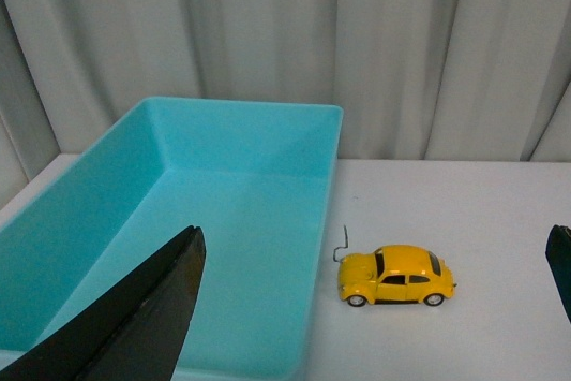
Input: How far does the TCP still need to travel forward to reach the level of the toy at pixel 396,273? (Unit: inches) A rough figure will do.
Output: Approx. 7 inches.
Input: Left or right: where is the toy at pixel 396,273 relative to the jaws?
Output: Right for the toy at pixel 396,273.
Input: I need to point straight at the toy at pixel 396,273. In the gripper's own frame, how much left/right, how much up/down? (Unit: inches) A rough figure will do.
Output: You'd move 2 inches to the right and 8 inches down.
